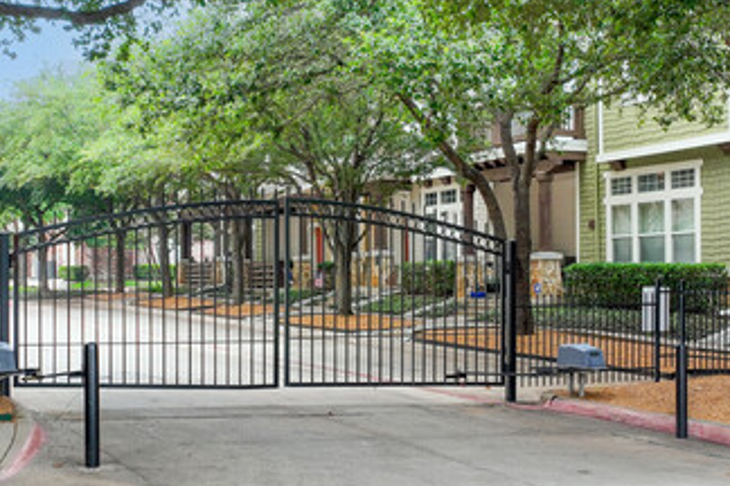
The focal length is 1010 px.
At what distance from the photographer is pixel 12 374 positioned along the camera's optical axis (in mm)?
10436

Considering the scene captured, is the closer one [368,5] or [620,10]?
[620,10]

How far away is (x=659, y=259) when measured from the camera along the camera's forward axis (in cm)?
2607

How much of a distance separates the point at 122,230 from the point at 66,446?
3.14 meters

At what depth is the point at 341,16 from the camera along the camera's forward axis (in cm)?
1772

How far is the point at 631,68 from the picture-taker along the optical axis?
50.9 feet

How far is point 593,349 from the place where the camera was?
1295 centimetres

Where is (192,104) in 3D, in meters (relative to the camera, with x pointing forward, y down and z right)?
(19.36, -2.65, -3.32)

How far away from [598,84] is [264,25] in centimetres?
666

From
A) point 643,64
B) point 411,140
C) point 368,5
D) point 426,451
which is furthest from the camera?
point 411,140

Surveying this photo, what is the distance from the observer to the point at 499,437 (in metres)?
10.6

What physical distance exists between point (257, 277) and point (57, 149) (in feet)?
31.6

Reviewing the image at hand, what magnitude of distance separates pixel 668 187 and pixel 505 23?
38.0 feet

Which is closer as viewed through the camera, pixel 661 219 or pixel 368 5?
pixel 368 5

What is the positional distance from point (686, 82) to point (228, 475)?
9597 millimetres

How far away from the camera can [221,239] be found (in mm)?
44256

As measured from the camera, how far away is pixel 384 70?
16307mm

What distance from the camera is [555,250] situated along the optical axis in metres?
29.9

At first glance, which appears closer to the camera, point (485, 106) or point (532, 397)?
point (532, 397)

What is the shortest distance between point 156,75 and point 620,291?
12362mm

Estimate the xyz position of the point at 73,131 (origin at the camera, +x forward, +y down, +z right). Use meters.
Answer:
(35.58, -3.97, -10.40)

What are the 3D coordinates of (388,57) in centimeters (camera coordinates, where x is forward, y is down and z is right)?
(1601, -290, 35)

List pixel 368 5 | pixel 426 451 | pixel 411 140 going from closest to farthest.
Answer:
pixel 426 451
pixel 368 5
pixel 411 140
